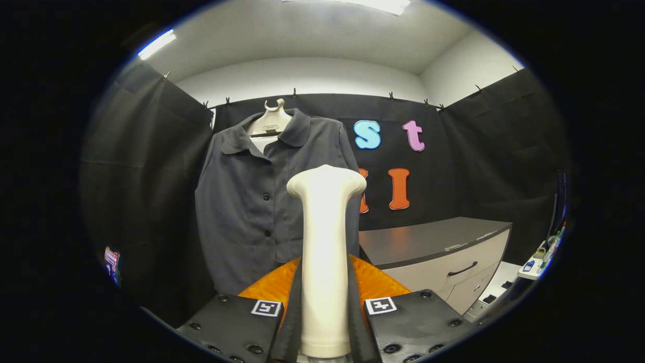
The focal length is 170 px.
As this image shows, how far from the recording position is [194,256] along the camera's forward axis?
2.311 ft

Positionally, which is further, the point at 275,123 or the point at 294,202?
the point at 275,123

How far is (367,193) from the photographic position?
3.719 feet

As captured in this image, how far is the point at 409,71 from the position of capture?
1982mm

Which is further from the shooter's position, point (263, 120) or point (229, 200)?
point (263, 120)

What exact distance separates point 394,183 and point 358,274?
115.7cm

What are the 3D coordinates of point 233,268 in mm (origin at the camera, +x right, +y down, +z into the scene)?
(-229, 248, 334)

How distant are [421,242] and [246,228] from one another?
48.3 cm

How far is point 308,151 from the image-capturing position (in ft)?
1.412

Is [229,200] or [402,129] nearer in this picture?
[229,200]

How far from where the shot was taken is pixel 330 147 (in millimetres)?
439

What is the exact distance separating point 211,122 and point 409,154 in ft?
5.530

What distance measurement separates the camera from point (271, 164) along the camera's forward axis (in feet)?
1.343

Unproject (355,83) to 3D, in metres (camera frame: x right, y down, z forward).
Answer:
(0.405, -1.434, 1.801)

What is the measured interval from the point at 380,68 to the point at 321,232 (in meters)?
2.847

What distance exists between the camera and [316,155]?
42.9 centimetres

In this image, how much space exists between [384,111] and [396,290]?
1.467 meters

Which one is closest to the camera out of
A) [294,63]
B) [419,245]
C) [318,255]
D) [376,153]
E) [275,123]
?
[318,255]

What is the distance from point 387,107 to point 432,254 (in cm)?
136.3

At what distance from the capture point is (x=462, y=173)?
1111mm

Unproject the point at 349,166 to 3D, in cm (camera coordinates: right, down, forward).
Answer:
(6.6, -4.3, 41.8)

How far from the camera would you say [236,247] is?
35.3 centimetres

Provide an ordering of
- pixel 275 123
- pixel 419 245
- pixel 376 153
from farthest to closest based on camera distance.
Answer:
1. pixel 376 153
2. pixel 275 123
3. pixel 419 245
